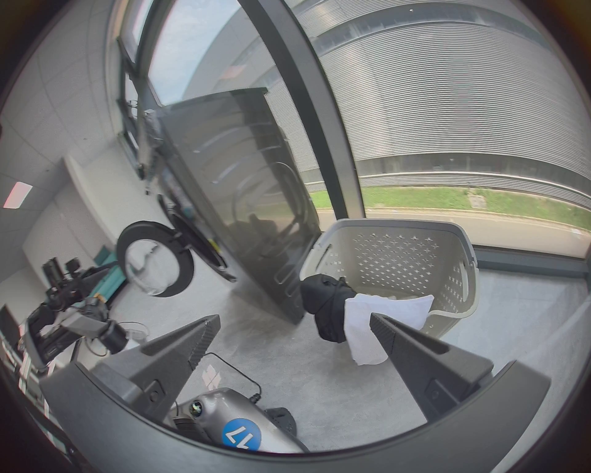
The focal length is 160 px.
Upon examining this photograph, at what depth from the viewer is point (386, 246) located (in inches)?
18.95

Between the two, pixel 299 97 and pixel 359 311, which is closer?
pixel 359 311

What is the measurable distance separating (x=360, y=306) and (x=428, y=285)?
1.366 ft

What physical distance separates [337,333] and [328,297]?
12.3 centimetres

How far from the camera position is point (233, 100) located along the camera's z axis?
1.212 ft

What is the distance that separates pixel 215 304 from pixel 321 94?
1.30 meters

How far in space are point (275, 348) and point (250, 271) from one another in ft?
1.42

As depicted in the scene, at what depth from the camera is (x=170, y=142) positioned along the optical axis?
0.27 meters

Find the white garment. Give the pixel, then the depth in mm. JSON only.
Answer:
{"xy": [362, 323], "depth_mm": 282}

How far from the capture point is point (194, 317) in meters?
0.97

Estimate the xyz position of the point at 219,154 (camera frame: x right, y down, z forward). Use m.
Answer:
(-0.199, -0.214, 0.367)

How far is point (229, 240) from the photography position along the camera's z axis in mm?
410

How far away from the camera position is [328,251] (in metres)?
0.53

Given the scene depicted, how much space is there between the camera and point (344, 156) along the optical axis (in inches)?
23.31

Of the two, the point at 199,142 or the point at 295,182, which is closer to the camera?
the point at 199,142

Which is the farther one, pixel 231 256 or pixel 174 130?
pixel 231 256

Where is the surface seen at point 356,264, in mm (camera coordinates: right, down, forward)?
(243, 110, 606)

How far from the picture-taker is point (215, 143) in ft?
1.15
